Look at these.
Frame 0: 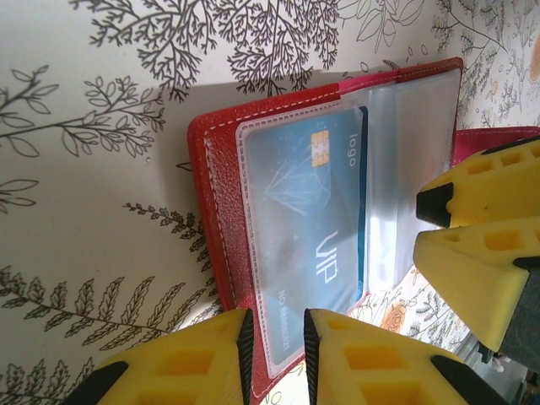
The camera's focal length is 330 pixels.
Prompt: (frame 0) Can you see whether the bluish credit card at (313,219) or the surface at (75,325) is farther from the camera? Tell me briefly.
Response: The bluish credit card at (313,219).

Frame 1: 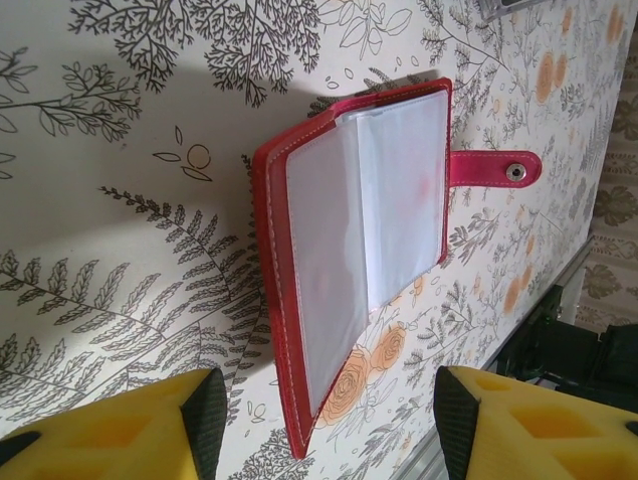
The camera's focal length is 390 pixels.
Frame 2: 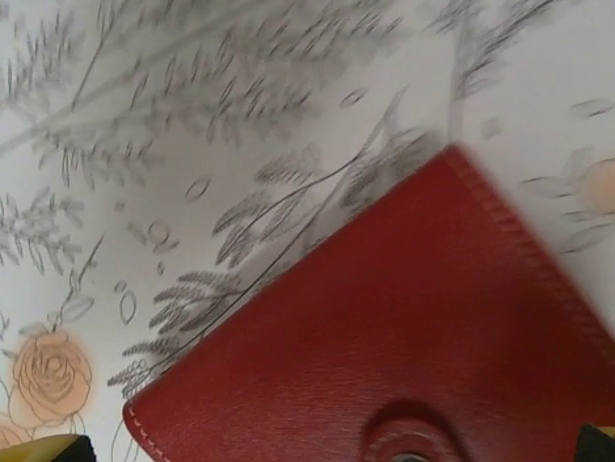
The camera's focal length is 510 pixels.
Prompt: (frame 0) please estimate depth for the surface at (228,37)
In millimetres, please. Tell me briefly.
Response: Roughly 87 millimeters from the viewpoint.

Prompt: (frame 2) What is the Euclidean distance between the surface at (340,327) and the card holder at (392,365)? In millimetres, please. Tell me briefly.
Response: Somewhere around 15 millimeters.

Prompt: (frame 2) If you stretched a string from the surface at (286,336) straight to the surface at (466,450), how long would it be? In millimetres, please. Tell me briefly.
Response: roughly 48 millimeters

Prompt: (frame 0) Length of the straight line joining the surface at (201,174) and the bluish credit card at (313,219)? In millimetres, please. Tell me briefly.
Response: Roughly 47 millimeters.

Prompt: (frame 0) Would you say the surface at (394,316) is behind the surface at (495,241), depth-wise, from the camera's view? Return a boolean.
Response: true

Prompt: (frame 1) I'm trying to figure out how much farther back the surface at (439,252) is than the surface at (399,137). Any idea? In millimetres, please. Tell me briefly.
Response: Roughly 56 millimeters farther from the camera.

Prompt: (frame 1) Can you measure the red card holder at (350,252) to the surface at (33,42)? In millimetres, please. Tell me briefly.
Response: Roughly 111 millimeters.

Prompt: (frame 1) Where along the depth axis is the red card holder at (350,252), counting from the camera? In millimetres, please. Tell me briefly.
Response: Close to 153 millimeters.

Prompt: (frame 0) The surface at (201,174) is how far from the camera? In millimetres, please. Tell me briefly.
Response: I'd estimate 79 millimeters.

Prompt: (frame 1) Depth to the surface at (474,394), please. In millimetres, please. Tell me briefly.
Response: Close to 72 millimeters.

